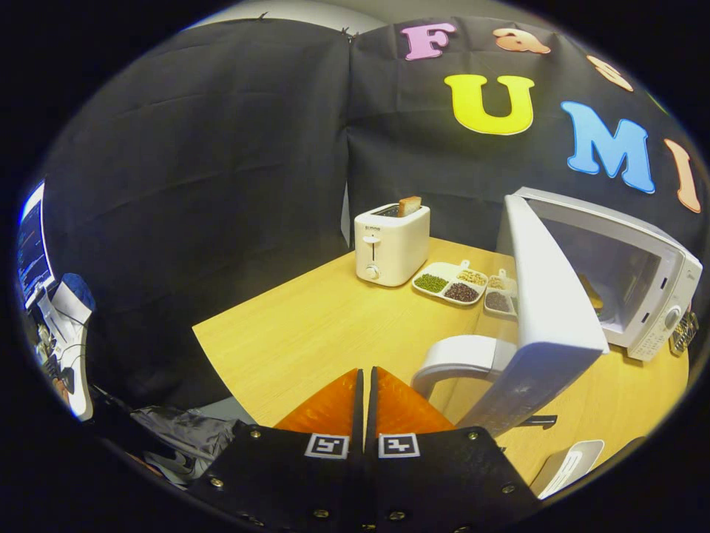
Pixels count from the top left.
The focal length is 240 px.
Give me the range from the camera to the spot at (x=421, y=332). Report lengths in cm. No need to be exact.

About 38 cm.

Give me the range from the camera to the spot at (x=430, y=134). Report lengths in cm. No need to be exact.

About 74 cm.

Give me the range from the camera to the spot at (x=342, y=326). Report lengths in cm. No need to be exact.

About 42 cm.

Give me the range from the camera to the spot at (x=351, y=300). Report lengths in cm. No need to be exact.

About 49 cm.

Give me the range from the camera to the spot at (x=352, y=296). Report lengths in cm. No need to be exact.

About 51 cm.

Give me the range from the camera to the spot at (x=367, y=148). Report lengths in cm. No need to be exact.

About 93 cm.

